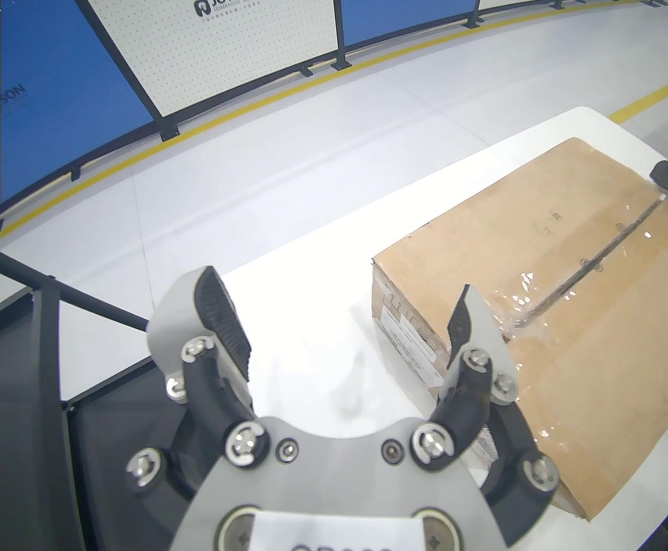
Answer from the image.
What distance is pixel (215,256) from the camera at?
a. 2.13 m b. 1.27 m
b
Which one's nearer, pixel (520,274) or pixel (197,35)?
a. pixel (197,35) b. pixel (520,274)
b
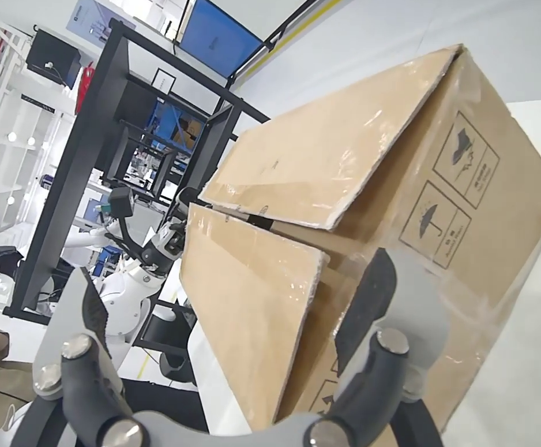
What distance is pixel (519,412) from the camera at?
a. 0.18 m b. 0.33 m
a
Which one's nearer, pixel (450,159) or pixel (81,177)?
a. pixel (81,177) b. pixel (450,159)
b
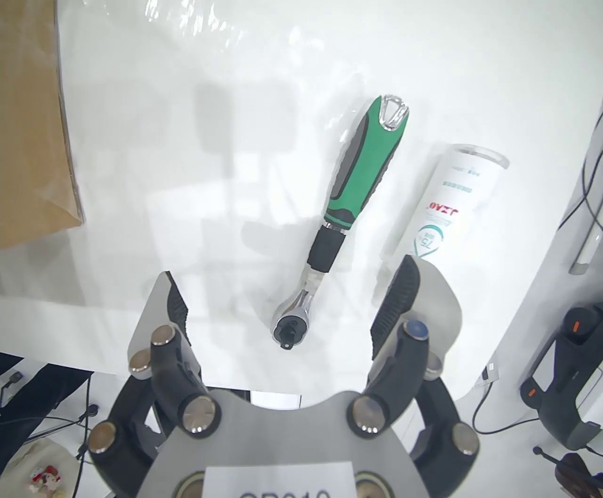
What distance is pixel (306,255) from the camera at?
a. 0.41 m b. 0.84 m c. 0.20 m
c
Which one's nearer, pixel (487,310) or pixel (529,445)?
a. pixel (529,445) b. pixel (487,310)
b
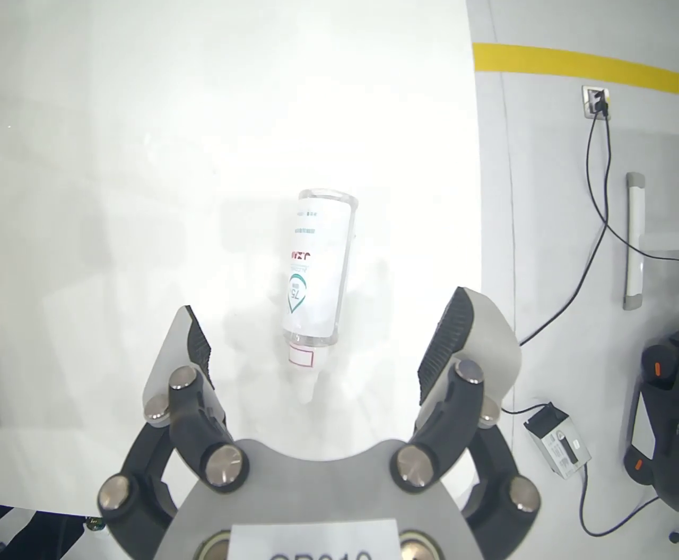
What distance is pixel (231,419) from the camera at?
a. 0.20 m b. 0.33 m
a
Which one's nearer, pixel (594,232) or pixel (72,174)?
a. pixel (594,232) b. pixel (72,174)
b
